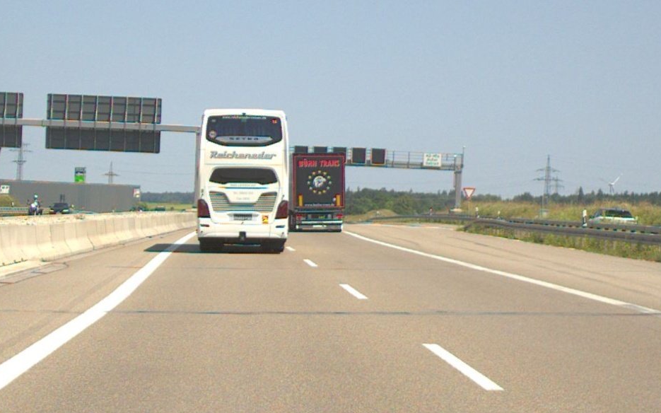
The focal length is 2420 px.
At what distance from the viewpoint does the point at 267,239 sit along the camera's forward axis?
66.2m

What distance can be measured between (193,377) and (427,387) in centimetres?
212

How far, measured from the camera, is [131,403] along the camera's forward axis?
18035 mm

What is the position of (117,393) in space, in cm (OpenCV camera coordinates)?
(-166, 145, 1885)

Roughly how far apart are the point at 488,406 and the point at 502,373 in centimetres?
343

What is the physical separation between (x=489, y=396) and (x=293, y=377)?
2432 mm

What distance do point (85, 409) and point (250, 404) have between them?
4.48 feet

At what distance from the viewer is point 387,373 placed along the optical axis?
21.1 meters

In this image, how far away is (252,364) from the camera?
22.1 meters

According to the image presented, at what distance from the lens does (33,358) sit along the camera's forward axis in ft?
73.7

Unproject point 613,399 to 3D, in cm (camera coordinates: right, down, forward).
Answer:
(217, 148, 1868)

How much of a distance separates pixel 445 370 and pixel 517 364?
41.1 inches

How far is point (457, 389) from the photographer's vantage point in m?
19.4

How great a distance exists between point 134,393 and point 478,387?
2858 millimetres

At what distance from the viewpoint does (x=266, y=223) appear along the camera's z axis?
65.8m

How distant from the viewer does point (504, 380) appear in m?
20.3

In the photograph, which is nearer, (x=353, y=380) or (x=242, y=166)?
(x=353, y=380)

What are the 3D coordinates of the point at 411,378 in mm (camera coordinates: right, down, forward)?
(688, 1459, 20653)

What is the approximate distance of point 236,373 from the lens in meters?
20.9
